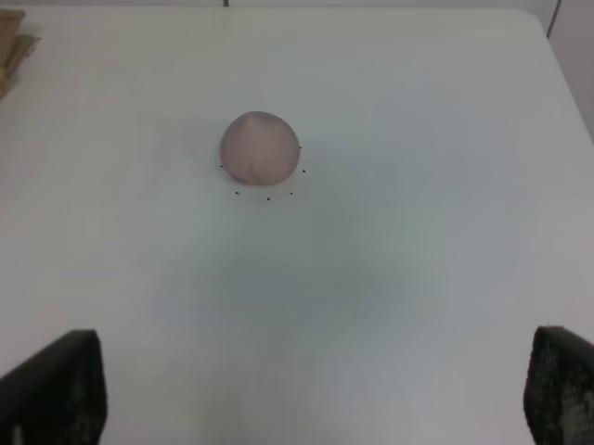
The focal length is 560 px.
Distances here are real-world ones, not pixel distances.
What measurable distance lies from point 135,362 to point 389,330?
0.18 metres

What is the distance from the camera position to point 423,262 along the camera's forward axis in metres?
0.45

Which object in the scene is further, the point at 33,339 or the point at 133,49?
the point at 133,49

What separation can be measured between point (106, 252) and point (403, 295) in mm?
236

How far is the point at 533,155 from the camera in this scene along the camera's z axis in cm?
53.9

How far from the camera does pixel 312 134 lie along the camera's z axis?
1.807ft

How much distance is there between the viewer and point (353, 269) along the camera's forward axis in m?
0.45

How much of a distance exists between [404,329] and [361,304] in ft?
0.12

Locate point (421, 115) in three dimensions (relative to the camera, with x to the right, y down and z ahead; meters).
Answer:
(0.124, -0.109, 0.573)

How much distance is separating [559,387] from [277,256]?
1.162ft

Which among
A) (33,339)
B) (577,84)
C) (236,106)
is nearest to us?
(33,339)

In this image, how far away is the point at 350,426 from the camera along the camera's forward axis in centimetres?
36.8

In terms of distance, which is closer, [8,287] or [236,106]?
[8,287]

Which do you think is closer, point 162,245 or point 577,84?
point 162,245

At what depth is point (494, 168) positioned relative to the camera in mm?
526

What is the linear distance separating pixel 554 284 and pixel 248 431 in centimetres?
25.9

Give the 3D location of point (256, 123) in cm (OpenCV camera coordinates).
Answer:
(-3.4, -8.0, 45.5)

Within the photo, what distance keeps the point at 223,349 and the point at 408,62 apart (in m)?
0.40

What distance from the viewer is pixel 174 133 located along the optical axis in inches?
21.55

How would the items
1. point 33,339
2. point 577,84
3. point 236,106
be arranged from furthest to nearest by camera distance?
point 577,84 > point 236,106 > point 33,339

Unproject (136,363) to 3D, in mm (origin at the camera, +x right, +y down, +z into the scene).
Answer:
(-112, 97, 392)

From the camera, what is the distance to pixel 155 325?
412 millimetres

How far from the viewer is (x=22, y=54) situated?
603 mm
